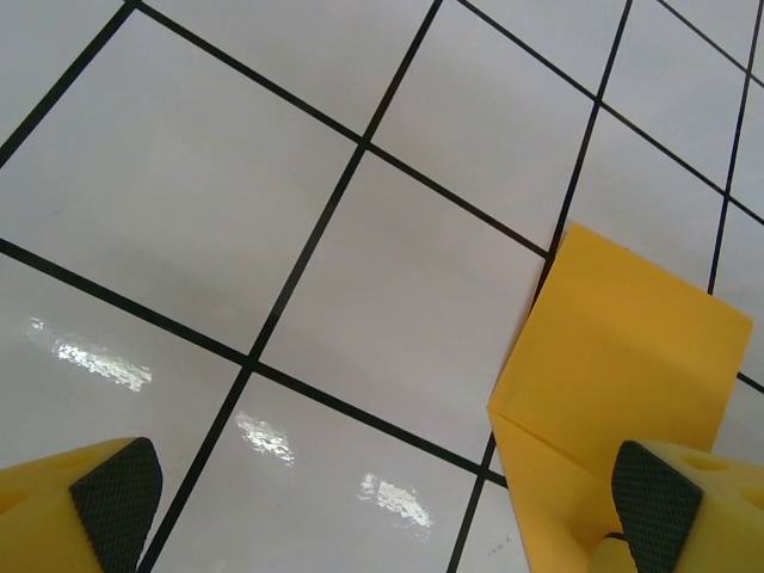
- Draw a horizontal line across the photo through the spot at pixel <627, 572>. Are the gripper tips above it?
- Yes
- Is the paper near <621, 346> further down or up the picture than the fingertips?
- Up
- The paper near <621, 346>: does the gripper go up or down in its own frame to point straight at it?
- Down
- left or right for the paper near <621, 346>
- Right
